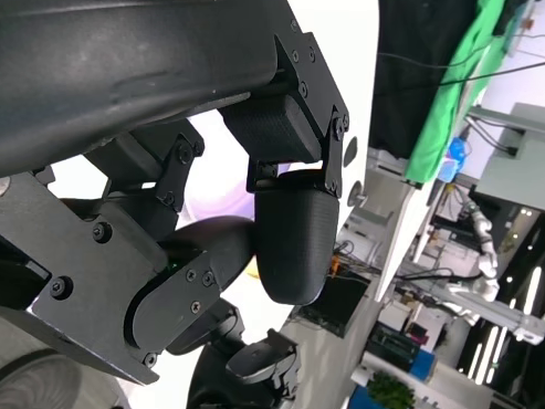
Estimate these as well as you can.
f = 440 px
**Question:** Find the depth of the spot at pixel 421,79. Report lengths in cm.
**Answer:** About 94.3cm.

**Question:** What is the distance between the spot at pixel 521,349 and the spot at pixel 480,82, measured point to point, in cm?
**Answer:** About 441.1cm.

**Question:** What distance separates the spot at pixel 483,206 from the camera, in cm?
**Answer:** About 237.2cm.

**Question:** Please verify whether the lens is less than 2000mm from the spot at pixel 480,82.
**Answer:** Yes.

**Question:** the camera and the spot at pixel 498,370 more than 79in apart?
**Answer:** Yes.

